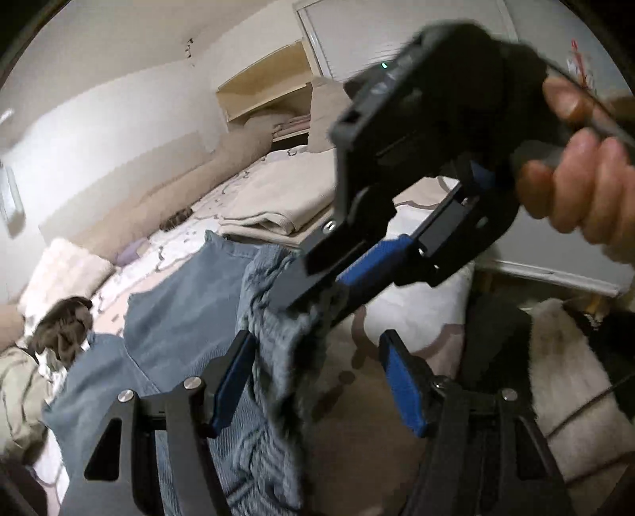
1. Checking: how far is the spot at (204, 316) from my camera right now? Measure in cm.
The spot at (204, 316) sits about 32.6 cm away.
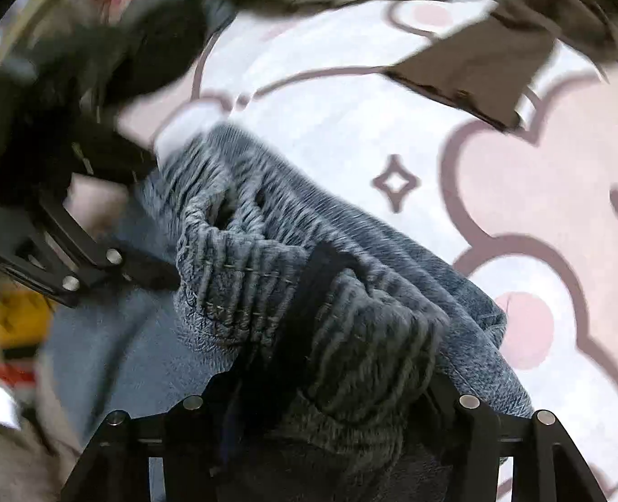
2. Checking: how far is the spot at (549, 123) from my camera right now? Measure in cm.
The spot at (549, 123) sits about 15.3 cm away.
